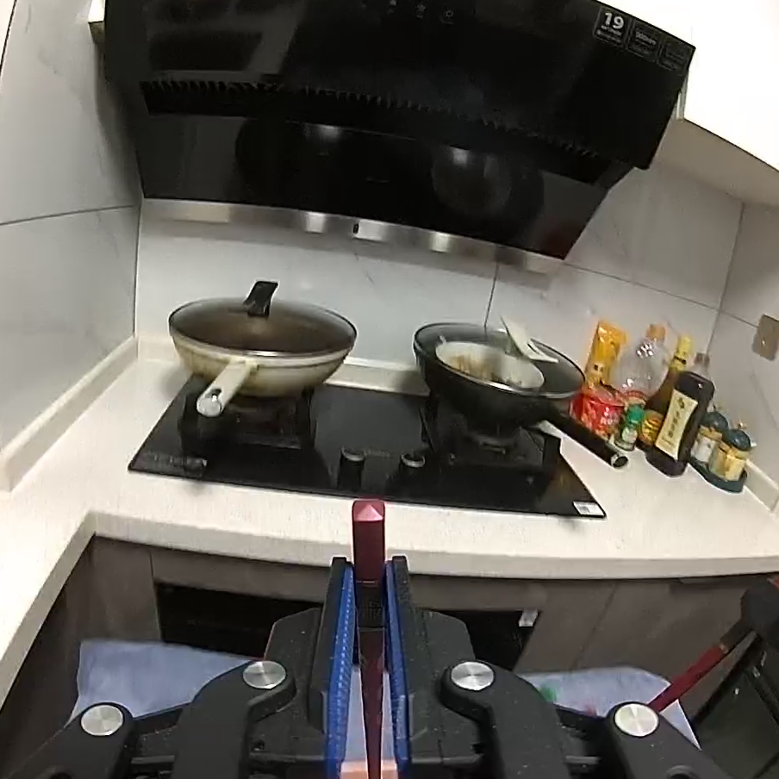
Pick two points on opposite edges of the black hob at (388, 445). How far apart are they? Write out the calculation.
Real span: about 72.4 cm
Edge pixels: (158, 422), (566, 463)
Apparent span = sqrt((566 - 158)^2 + (463 - 422)^2) = 410 px
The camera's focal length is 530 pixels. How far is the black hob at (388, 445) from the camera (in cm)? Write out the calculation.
Depth = focal length * real span / apparent span = 530 * 72.4 / 410 = 93.6 cm
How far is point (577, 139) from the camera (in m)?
0.69
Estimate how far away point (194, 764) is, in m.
0.06
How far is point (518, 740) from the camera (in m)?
0.07
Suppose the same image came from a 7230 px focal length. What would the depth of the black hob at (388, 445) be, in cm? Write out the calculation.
Depth = focal length * real span / apparent span = 7230 * 72.4 / 410 = 1276.7 cm
